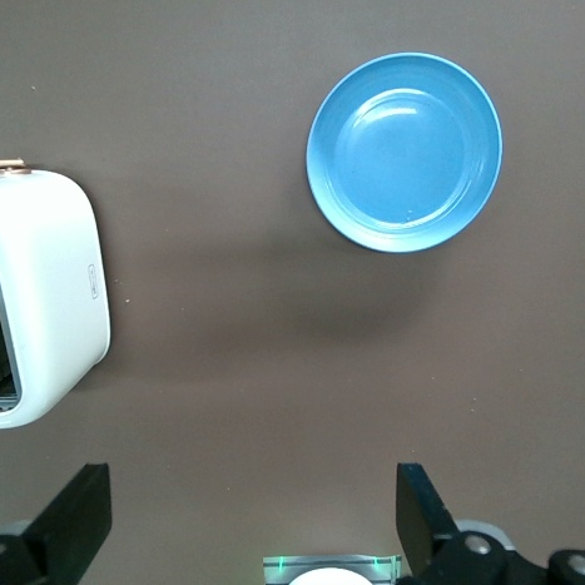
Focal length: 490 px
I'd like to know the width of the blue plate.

19.6 centimetres

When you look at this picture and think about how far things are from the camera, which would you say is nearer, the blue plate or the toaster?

The toaster

